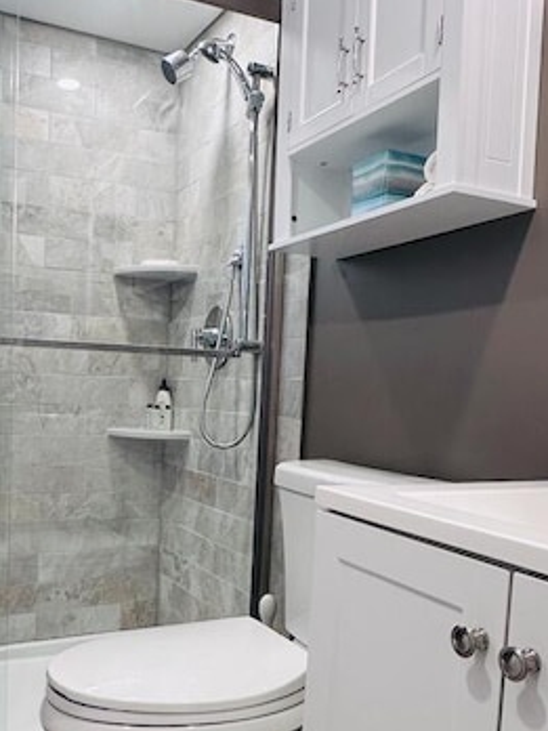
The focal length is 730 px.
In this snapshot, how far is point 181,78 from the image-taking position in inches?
95.4

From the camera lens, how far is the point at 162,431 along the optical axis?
2467 millimetres

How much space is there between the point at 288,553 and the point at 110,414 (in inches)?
42.6

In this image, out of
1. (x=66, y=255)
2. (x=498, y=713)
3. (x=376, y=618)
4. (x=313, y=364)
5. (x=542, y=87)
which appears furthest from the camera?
(x=66, y=255)

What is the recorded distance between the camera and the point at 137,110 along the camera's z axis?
8.06ft

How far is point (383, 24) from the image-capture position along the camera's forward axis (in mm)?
1462

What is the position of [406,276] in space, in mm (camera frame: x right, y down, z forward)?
(275, -180, 1648)

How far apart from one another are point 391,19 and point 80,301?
134cm

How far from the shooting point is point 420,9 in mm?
1379

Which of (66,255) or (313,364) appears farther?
(66,255)

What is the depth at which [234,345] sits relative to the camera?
2210 millimetres

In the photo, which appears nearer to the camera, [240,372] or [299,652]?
[299,652]

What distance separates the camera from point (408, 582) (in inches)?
33.0

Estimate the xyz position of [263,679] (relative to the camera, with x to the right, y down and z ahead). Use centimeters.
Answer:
(-2, 59, 131)

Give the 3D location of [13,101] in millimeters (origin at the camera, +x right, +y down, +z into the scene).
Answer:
(-797, -780, 2228)

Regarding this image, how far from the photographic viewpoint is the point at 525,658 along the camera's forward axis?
26.8 inches

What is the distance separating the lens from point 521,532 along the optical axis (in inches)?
29.4

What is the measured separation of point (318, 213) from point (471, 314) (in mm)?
477

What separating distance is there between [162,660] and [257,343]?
1032 millimetres

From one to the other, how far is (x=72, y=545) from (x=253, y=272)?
1091 mm

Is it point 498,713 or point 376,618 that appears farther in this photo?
point 376,618

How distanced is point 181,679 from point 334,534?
0.52 m

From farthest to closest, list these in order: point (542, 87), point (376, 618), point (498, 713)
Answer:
point (542, 87), point (376, 618), point (498, 713)
